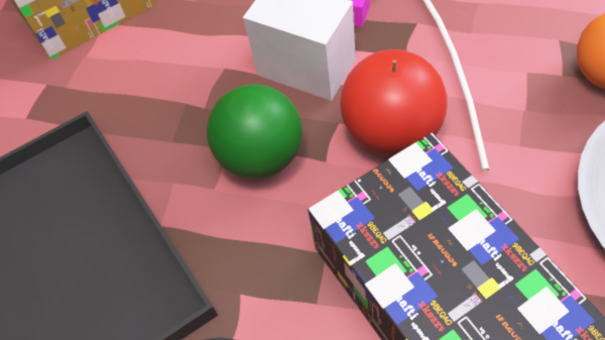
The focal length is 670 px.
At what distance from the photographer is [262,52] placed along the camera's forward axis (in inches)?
20.43

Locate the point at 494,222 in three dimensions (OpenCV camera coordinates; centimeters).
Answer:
(11.5, 3.1, 39.4)

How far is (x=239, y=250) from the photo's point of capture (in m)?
0.468

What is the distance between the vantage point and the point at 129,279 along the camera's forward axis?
1.514 feet

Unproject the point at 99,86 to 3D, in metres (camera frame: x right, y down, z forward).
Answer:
(-0.164, -0.068, 0.558)

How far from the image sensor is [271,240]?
1.539 ft

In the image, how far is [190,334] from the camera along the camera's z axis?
17.33 inches

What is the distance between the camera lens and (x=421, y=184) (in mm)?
413

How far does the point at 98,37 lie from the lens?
587mm

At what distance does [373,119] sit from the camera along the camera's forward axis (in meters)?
0.446

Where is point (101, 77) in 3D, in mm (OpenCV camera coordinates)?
(-164, -76, 563)

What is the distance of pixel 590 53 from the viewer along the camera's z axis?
47.9cm
